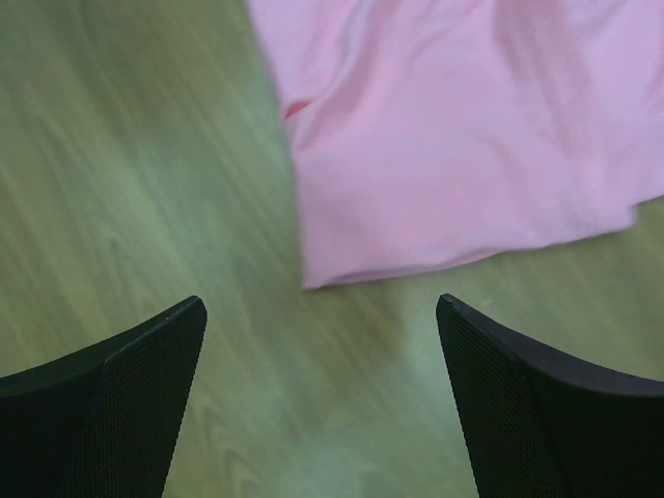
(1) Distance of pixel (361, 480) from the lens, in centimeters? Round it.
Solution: 25 centimeters
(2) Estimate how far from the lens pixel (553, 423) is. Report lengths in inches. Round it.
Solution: 3 inches
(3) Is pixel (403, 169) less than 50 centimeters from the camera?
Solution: Yes
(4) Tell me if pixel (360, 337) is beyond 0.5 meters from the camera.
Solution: No
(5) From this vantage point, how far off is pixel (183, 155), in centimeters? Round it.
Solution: 27 centimeters
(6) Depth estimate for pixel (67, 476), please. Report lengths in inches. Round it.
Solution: 3 inches
